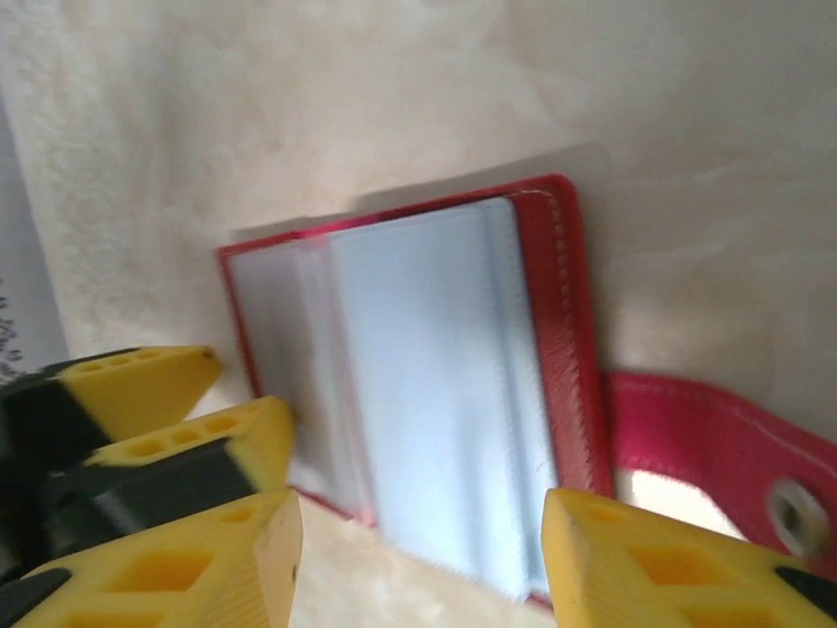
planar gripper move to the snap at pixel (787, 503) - Right: 0.06 m / up: 0.01 m.
